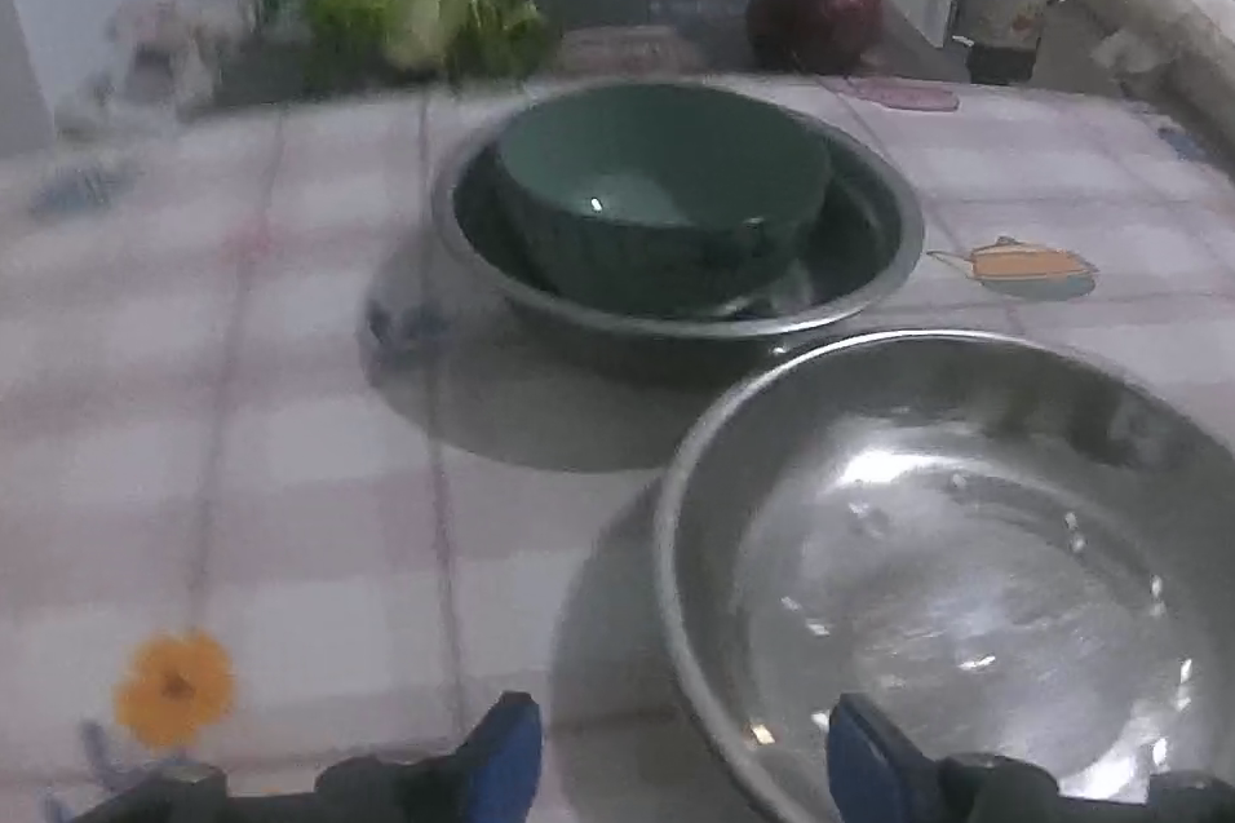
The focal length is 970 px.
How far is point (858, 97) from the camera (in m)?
0.504
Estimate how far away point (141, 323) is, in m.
0.330
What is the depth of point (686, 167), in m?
0.354
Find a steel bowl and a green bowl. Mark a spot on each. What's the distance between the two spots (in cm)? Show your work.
Steel bowl: at (972, 532), depth ~ 26.9 cm
Green bowl: at (642, 229), depth ~ 28.5 cm
Offset across the image ~ 13.2 cm
Depth offset = 28.5 - 26.9 = 1.6 cm
Total distance = sqrt(offset across the image**2 + depth offset**2) = sqrt(13.2**2 + 1.6**2) = 13.3 cm
